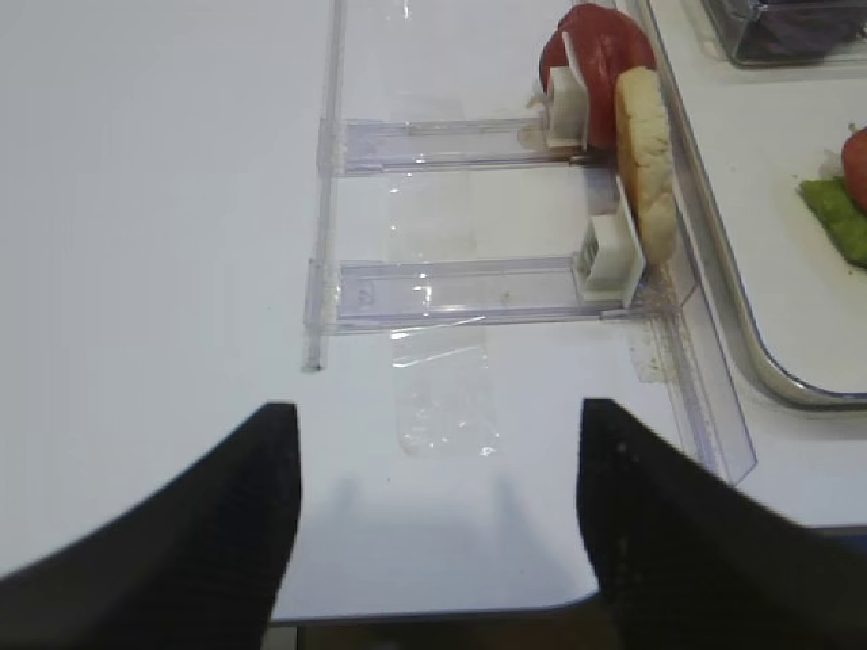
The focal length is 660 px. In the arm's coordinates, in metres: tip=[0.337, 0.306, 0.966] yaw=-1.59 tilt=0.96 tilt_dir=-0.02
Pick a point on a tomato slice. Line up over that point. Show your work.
Tomato slice: at (612, 46)
Spot straight below the gripper: (432, 598)
Gap right in the image ≈ 0.089 m
Gap up in the image ≈ 0.242 m
Image right, in the arm's axes = (cos(yaw), sin(yaw)) = (cos(-1.59), sin(-1.59)) = (-0.019, -1.000)
Image up, in the arm's axes = (-sin(yaw), cos(yaw)) = (1.000, -0.019)
Move = gap right · image right + gap up · image up = 0.089 · (-0.019, -1.000) + 0.242 · (1.000, -0.019) = (0.240, -0.094) m
Goal = tip + move = (0.337, 0.306) + (0.240, -0.094) = (0.577, 0.212) m
Distance to move = √(0.240² + (-0.094)²) = 0.258 m
Lined up before the move (within 0.02 m)? 0.258 ≥ 0.02, so no
